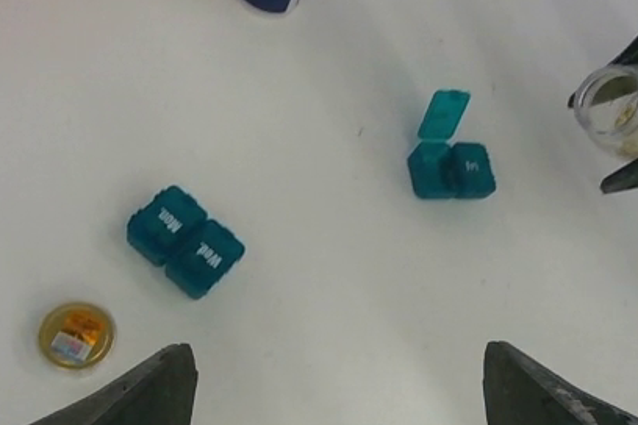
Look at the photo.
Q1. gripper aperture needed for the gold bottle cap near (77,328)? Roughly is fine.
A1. 35 millimeters, roughly.

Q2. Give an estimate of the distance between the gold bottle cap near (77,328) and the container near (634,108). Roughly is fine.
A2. I get 305 millimeters.

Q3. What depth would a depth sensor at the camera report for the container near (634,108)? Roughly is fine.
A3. Close to 308 millimeters.

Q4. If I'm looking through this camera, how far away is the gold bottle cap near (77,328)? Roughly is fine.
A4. I'd estimate 309 millimeters.

